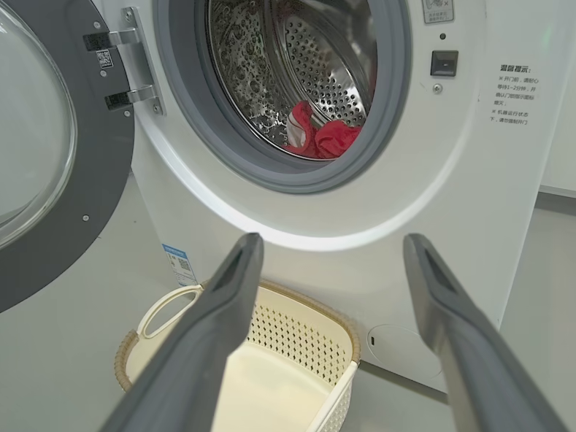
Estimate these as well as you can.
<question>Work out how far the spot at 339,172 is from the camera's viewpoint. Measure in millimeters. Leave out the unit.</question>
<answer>395</answer>
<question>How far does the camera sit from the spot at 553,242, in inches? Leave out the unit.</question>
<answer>29.0</answer>
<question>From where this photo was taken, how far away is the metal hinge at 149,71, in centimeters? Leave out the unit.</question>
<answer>48.9</answer>
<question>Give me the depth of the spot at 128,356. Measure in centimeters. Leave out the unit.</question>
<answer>43.7</answer>
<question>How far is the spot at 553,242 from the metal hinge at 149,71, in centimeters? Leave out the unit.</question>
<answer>83.8</answer>
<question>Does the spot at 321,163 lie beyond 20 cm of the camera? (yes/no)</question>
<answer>yes</answer>
